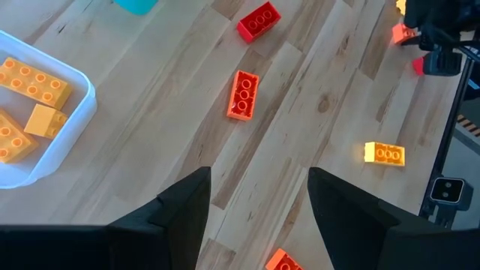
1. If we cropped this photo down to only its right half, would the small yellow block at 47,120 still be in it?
no
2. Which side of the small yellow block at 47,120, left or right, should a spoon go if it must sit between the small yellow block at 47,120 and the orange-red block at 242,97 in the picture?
right
